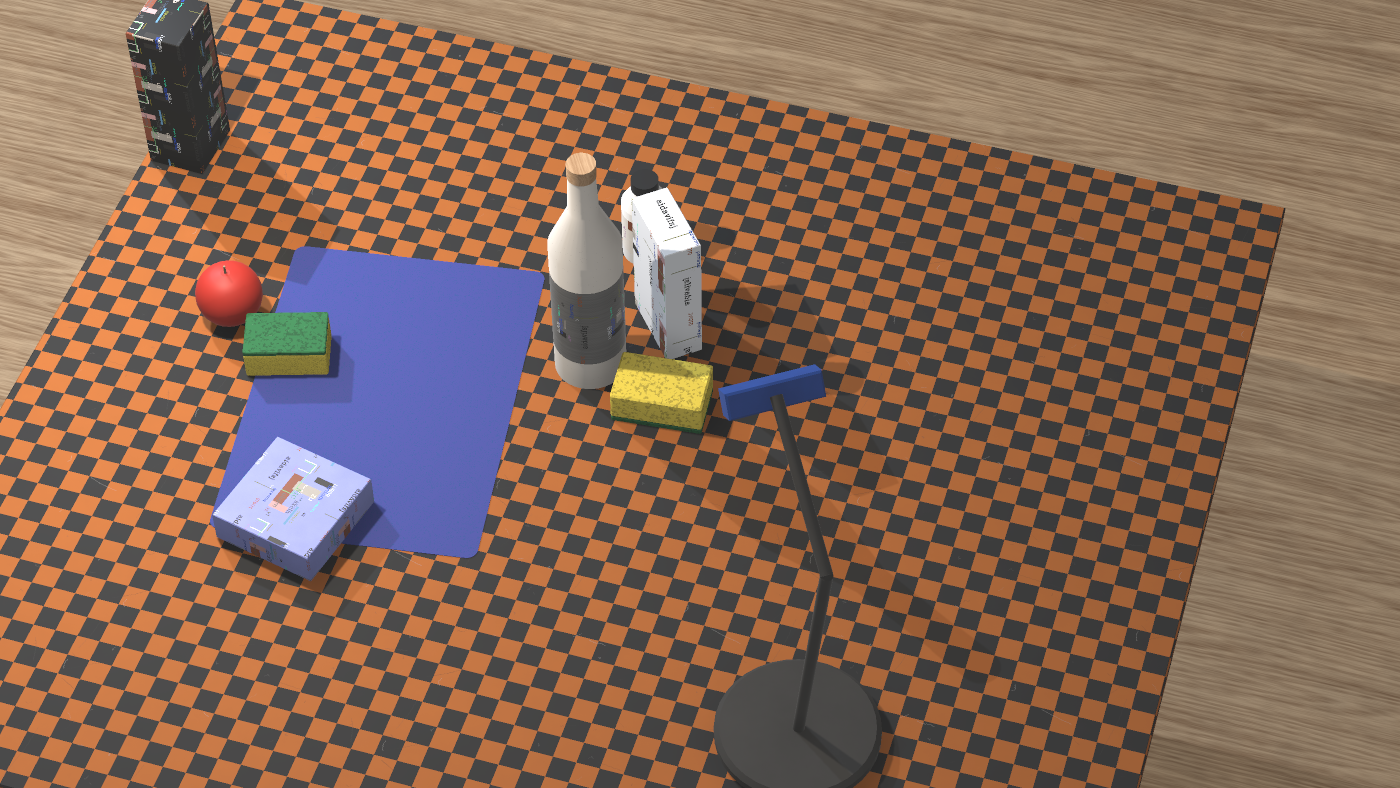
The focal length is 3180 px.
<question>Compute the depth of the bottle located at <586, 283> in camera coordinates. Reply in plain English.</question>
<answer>It's about 10.5 feet away.</answer>
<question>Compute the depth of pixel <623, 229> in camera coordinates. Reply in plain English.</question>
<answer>I'd say 11.2 feet.</answer>
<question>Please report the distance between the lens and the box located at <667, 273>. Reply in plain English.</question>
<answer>It's roughly 10.7 feet from the lens.</answer>
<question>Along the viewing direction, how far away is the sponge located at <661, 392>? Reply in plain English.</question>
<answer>Approximately 10.8 feet.</answer>
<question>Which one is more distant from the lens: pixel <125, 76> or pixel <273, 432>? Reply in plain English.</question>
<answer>I think pixel <125, 76>.</answer>
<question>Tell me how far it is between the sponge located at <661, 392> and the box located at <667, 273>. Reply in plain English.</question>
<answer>Just about 0.4 feet.</answer>
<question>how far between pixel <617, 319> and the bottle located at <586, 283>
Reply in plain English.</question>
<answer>The distance is about 0.3 feet.</answer>
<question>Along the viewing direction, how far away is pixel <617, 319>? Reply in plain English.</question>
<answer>It's 10.8 feet away.</answer>
